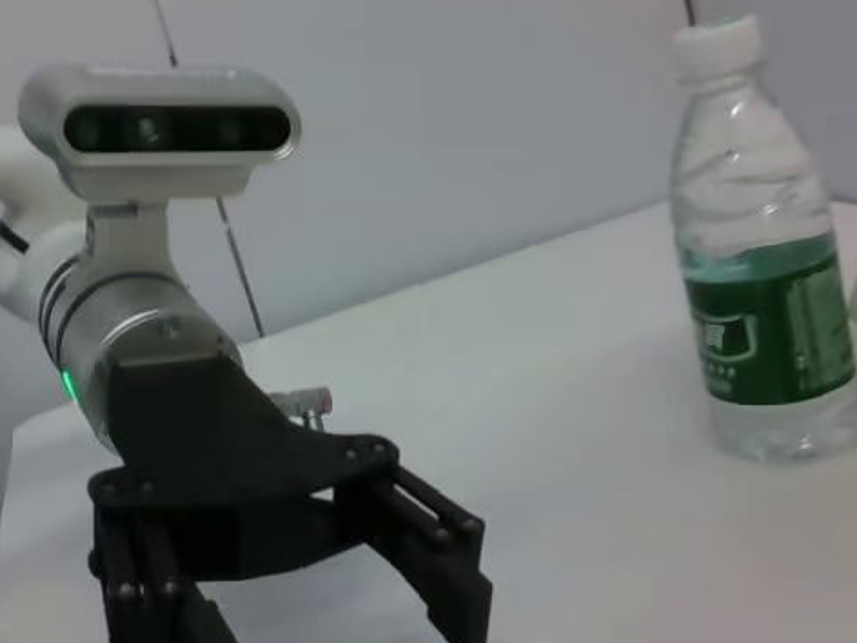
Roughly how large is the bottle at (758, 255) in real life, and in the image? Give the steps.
True size ≈ 17.4 cm
Opposite edges: (717, 27), (795, 457)
Size in the image = sqrt((795 - 717)^2 + (457 - 27)^2) = 437 px
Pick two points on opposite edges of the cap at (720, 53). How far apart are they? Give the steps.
True size ≈ 1.8 cm
Opposite edges: (714, 24), (724, 73)
Size in the image = sqrt((724 - 714)^2 + (73 - 24)^2) = 50 px
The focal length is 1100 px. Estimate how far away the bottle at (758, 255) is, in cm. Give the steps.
Distance from the camera = focal length * true size / size in the image = 1100 * 17.4 / 437 = 43.8 cm
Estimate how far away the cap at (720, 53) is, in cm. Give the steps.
Distance from the camera = focal length * true size / size in the image = 1100 * 1.8 / 50 = 39.6 cm
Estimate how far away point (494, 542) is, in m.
0.463
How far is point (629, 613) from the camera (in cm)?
39.0
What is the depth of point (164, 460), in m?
0.330
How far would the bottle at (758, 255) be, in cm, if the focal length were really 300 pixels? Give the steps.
Distance from the camera = focal length * true size / size in the image = 300 * 17.4 / 437 = 11.9 cm
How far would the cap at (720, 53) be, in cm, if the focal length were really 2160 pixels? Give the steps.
Distance from the camera = focal length * true size / size in the image = 2160 * 1.8 / 50 = 77.8 cm
